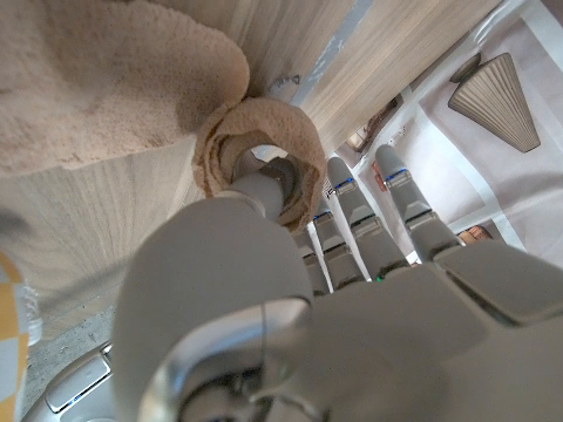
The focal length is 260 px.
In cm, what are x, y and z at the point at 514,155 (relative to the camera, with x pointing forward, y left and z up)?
(31.7, -31.4, 6.9)

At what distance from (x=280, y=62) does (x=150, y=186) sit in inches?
4.71

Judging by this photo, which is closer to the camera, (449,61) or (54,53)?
(54,53)

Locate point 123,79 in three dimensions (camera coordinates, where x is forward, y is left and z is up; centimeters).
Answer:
(9.7, 5.2, 4.1)

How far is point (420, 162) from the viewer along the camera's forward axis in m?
0.401

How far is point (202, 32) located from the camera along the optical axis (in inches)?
3.98

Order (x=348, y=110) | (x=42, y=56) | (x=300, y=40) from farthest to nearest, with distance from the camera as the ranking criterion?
(x=348, y=110) → (x=300, y=40) → (x=42, y=56)

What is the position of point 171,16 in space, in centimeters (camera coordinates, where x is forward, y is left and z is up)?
(9.1, 3.4, 5.8)

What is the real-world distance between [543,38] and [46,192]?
1.427 ft

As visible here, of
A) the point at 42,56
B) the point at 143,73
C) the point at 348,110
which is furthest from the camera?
the point at 348,110

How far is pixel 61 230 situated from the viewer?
0.182 meters

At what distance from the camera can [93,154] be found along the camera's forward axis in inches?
4.39

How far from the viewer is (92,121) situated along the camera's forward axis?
3.96 inches

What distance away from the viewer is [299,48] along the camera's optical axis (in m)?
0.146

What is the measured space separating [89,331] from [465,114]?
77.5cm

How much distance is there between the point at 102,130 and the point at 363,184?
47.3 centimetres

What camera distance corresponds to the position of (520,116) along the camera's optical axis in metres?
0.293

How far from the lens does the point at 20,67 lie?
7.5 cm

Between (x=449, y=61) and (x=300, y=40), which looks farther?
(x=449, y=61)

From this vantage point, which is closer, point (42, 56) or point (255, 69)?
point (42, 56)

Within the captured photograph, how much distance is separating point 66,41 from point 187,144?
0.094m

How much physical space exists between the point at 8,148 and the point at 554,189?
0.478m

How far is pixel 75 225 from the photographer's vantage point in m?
0.188
